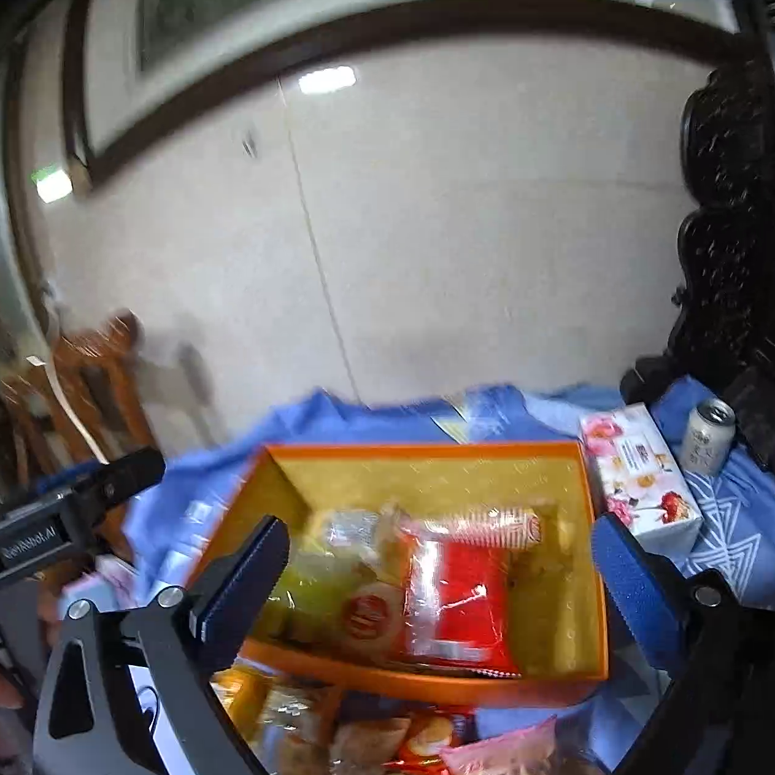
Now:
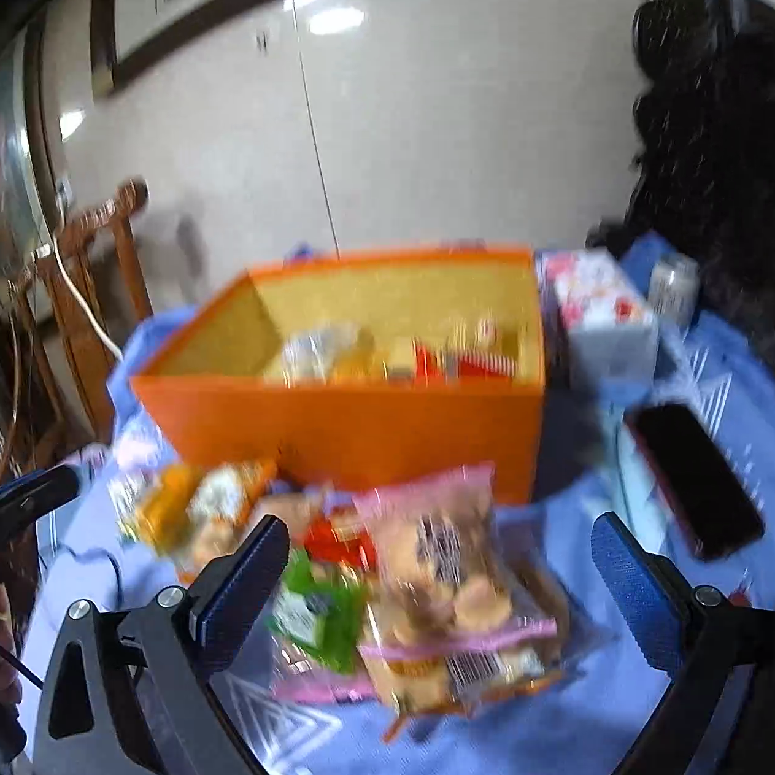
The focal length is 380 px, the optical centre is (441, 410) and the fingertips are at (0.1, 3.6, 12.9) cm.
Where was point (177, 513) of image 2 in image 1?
[245, 716]
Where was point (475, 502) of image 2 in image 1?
[544, 752]
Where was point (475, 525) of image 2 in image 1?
[544, 768]
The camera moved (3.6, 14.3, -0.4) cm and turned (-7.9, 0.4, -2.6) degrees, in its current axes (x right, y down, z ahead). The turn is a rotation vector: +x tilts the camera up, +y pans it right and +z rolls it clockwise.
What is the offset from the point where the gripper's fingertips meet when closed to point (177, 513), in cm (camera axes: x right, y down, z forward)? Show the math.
Same point in image 1: (245, 716)
Lens distortion: too large to triangulate
Depth by eye ~ 25.7 cm
Right of the camera ~ -22.5 cm
Down from the camera ~ 8.8 cm
Offset = (right, down, depth) - fingertips = (-22.5, 8.8, 25.7) - (0.1, 3.6, 12.9) = (-22.6, 5.2, 12.8) cm
Is that point where the fingertips would close? no
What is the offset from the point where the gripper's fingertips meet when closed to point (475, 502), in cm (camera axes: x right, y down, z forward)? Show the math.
Same point in image 1: (544, 752)
Lens distortion: too large to triangulate
Depth by eye ~ 18.4 cm
Right of the camera ~ 1.7 cm
Down from the camera ~ 4.6 cm
Offset = (right, down, depth) - fingertips = (1.7, 4.6, 18.4) - (0.1, 3.6, 12.9) = (1.6, 1.0, 5.5) cm
Is that point where the fingertips would close? no
